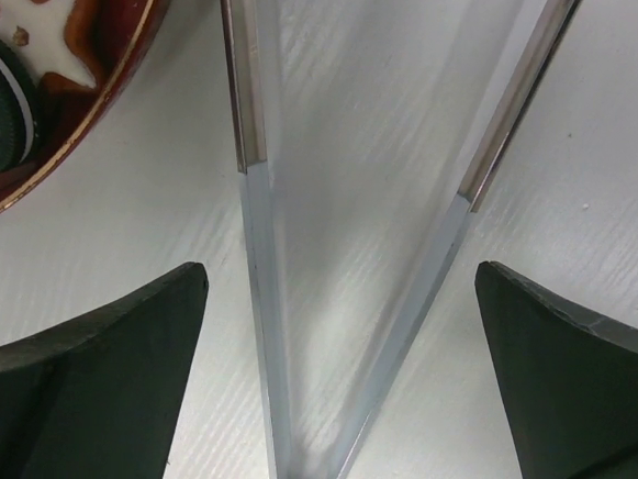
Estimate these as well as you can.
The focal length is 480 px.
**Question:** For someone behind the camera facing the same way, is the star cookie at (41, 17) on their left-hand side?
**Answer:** yes

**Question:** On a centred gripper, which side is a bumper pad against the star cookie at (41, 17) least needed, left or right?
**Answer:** right

